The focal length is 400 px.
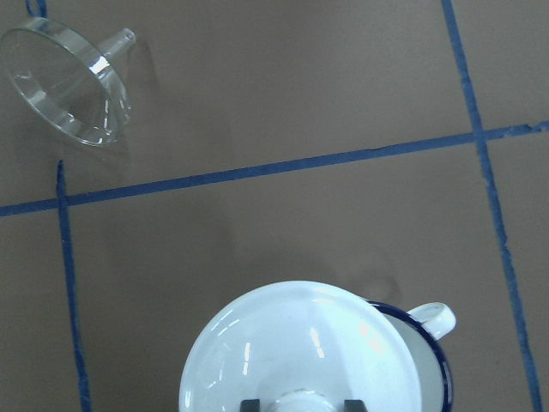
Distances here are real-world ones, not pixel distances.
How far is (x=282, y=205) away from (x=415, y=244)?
5.03 inches

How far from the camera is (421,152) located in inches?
14.76

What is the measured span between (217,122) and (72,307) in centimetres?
22.1

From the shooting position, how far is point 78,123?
0.39 metres

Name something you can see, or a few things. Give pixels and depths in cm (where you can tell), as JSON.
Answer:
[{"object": "lid", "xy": [301, 352]}, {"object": "funnel", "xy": [73, 81], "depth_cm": 39.2}]

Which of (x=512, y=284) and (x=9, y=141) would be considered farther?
(x=9, y=141)

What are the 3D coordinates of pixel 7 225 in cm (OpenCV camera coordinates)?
(-25.6, 1.7, 38.0)

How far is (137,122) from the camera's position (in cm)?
38.6

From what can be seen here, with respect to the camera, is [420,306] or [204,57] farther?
[204,57]

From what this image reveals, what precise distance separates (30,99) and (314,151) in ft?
0.93

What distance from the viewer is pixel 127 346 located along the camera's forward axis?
36.6 cm

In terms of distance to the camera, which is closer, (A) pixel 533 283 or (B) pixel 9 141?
(A) pixel 533 283

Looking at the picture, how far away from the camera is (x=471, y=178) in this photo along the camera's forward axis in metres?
0.37

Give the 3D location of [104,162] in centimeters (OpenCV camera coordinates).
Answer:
(-16.4, -4.3, 38.3)

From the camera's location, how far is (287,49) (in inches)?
15.32

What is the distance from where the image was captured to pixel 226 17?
1.295 feet

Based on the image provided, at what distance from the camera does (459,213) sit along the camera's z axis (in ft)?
1.21

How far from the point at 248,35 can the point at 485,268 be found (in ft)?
1.03
